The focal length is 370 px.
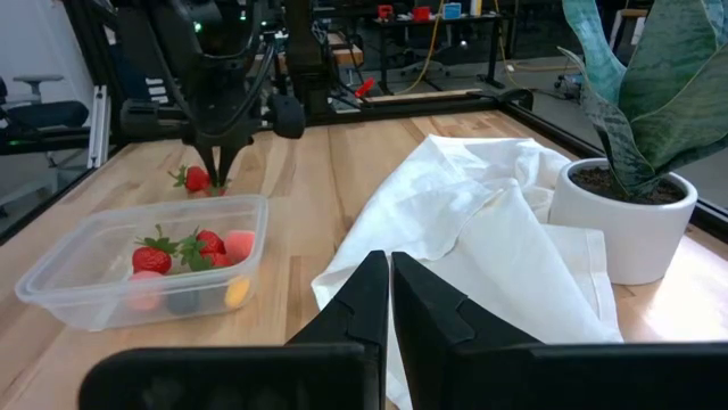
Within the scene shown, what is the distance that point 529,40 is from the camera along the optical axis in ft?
14.36

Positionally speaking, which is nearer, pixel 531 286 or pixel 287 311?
pixel 531 286

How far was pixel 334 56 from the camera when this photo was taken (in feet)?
2.37

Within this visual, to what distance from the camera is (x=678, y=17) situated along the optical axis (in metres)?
0.20

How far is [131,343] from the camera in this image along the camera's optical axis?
28.0cm

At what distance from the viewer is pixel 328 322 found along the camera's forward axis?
6.5cm

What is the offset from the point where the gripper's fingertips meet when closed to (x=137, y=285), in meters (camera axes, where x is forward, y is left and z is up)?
(0.149, 0.169, -0.039)

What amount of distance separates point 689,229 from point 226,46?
47.6 cm

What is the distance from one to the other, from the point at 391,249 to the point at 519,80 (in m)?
4.59

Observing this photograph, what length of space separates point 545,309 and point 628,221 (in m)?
0.10

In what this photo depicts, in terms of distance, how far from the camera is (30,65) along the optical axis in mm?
2713

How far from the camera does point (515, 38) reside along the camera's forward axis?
4335 mm

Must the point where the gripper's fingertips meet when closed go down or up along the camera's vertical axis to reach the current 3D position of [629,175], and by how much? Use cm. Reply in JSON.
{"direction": "up", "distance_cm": 4.0}

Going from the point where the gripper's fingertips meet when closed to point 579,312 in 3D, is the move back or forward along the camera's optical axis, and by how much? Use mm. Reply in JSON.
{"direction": "forward", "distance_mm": 129}

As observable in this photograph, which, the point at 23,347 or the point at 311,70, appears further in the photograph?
the point at 311,70

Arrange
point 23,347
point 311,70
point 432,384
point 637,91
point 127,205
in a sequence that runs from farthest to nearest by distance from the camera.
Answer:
point 311,70 > point 127,205 > point 23,347 > point 637,91 > point 432,384

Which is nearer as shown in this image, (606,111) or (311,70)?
(606,111)

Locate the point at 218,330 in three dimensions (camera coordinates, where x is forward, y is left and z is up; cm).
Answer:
(28.7, 11.1, -9.9)

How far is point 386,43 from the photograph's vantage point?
4148mm

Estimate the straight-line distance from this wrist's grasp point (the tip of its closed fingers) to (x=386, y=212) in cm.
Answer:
30.1

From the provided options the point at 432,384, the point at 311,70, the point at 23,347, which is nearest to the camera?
the point at 432,384

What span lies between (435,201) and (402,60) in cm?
425.2

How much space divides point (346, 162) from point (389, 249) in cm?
23.9

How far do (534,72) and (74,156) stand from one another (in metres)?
4.93

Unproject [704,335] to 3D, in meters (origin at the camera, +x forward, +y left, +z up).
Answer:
(0.260, -0.242, -0.093)

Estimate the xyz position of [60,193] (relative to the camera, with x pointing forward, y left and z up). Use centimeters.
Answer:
(52.6, 43.2, 1.5)

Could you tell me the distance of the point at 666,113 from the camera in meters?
0.24
